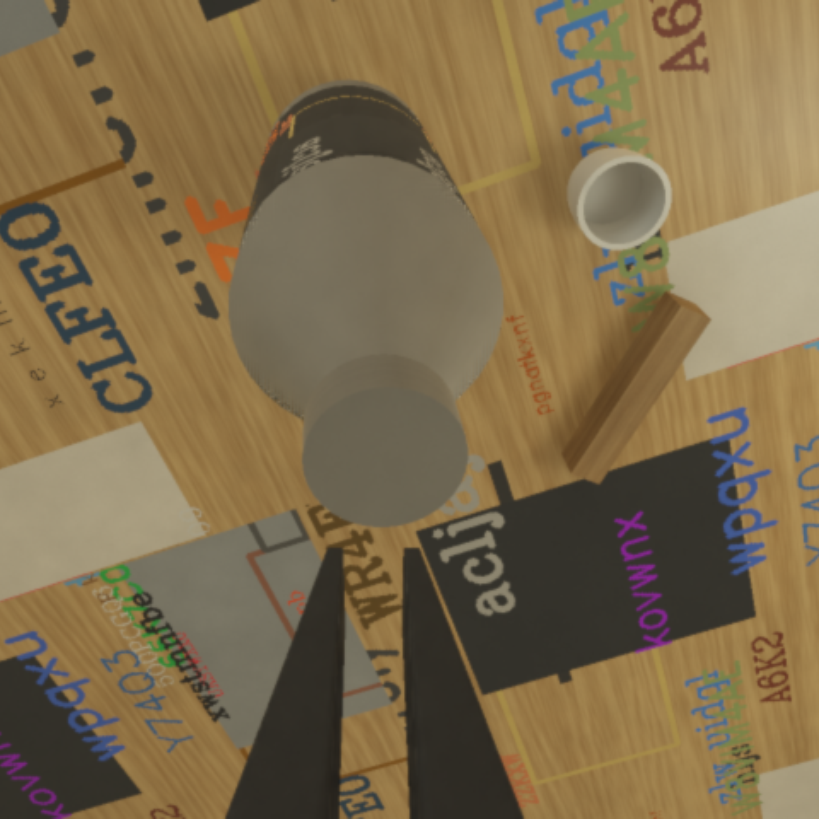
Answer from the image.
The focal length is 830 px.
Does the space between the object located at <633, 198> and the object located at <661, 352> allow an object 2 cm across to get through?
Yes.
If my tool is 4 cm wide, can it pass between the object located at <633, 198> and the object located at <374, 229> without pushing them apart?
Yes.
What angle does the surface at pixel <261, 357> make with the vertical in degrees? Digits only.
26
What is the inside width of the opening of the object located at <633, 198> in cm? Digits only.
3
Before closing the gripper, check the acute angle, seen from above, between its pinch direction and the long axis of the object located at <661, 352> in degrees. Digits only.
66
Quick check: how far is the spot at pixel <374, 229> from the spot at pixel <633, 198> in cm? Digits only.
21
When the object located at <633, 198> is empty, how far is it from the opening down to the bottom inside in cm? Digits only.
2
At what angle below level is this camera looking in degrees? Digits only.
60
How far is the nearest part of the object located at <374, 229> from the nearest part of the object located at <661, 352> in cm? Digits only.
12
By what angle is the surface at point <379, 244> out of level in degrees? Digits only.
64
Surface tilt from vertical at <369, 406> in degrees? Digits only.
90
